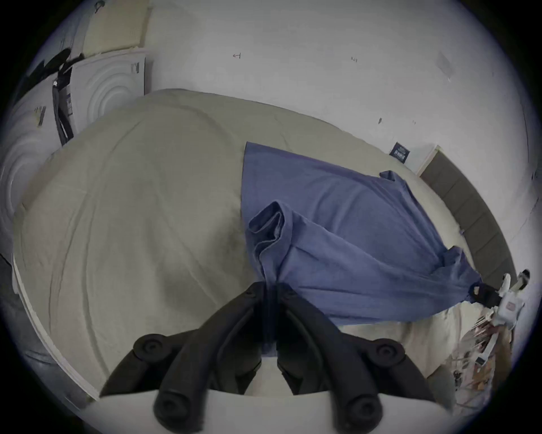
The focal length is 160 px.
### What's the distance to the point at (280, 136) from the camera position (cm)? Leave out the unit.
41.7

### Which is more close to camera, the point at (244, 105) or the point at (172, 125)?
point at (172, 125)

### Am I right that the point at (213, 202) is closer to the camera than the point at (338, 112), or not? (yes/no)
Yes

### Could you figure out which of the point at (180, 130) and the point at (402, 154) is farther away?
point at (402, 154)

